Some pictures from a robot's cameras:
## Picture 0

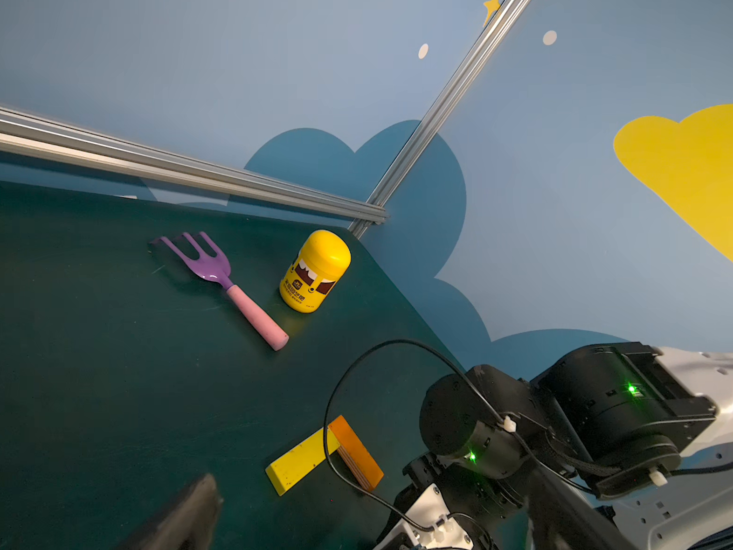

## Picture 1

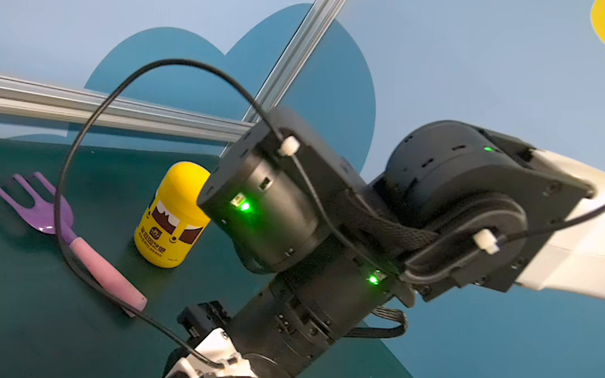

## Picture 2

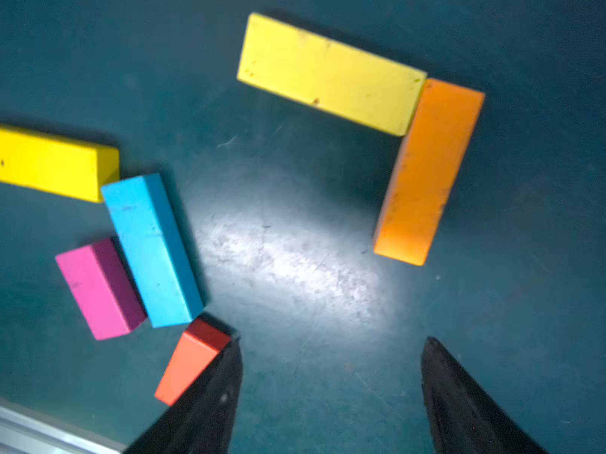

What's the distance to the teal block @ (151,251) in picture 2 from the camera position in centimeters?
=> 16.5cm
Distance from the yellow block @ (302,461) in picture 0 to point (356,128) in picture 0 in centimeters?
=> 54.5cm
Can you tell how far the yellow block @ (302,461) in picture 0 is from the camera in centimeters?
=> 31.3cm
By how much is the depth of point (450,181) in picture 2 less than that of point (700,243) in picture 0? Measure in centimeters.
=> 40.9cm
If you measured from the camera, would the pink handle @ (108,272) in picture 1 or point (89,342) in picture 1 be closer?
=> Point (89,342) in picture 1
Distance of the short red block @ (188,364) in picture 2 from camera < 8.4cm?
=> Nope
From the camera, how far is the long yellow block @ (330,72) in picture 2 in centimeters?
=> 12.3cm
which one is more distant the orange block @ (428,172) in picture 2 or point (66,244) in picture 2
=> Point (66,244) in picture 2
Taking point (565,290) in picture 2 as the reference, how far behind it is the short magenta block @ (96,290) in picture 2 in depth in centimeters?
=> 3.8cm
